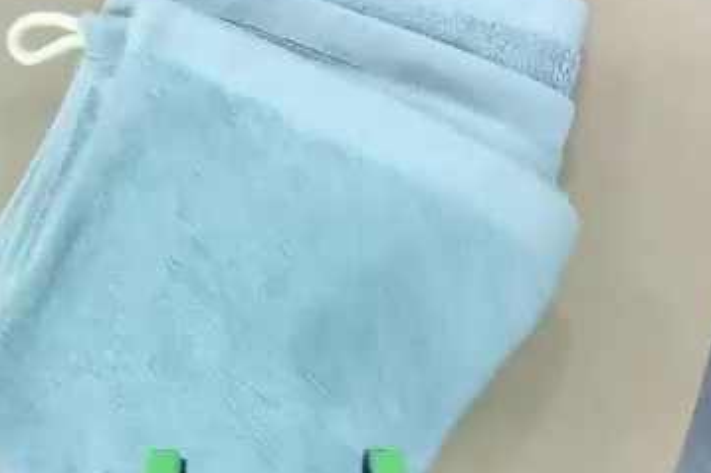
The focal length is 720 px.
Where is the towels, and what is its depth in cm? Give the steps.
Pixel: (272, 208)
Endpoints: (41, 148), (508, 355)
Size in pixels = √((508 - 41)² + (355 - 148)²) = 511 px
Real size ≈ 17.9 cm
Depth = focal length × real size / size in pixels = 720 × 17.9 / 511 = 25.2 cm
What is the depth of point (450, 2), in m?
0.232
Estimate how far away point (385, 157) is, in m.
0.229
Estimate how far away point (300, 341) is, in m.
0.238
